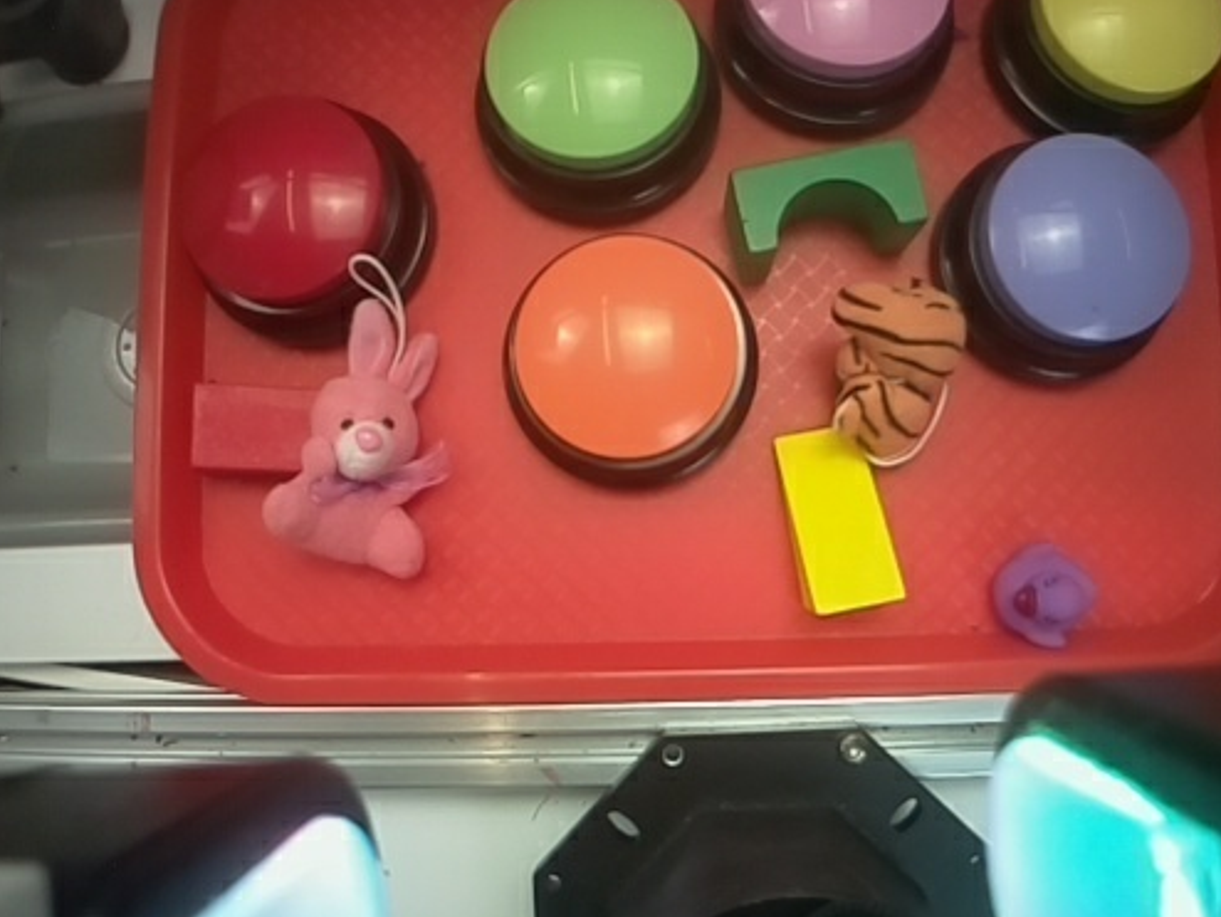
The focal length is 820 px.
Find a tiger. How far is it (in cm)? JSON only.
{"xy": [898, 362], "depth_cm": 26.1}
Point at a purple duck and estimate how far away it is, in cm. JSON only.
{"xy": [1046, 591], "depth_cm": 27.7}
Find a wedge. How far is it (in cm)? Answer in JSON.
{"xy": [836, 522], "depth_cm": 27.8}
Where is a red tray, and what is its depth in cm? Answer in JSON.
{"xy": [221, 629], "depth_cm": 28.2}
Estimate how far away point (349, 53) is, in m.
0.295
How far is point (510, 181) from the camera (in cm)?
28.7
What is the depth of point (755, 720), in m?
0.281
